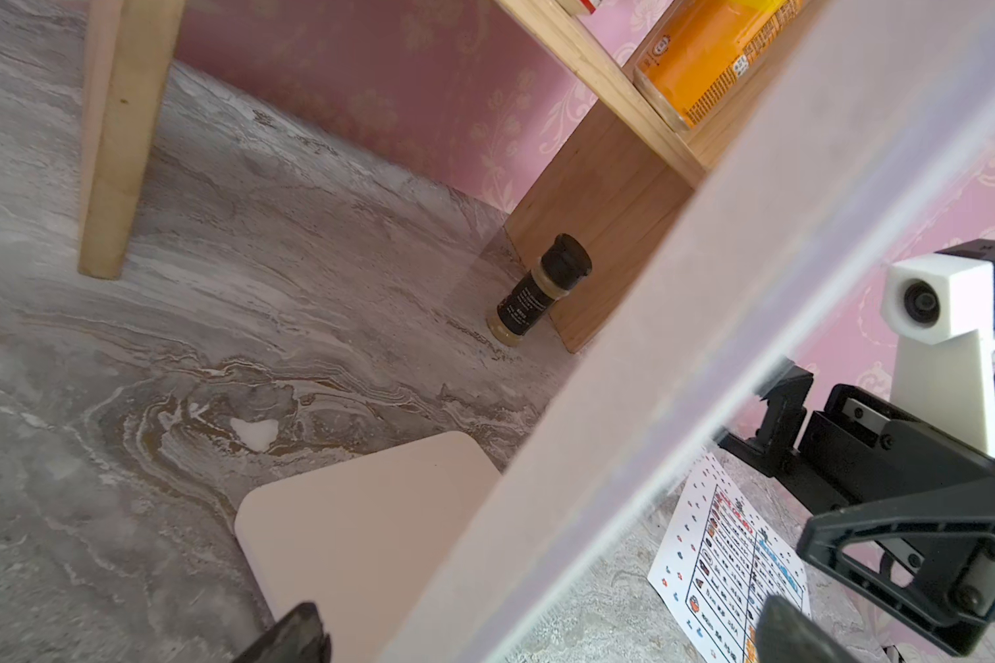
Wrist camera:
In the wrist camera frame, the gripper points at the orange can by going up.
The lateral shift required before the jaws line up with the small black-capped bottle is 17 mm to the right.
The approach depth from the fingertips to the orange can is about 296 mm.
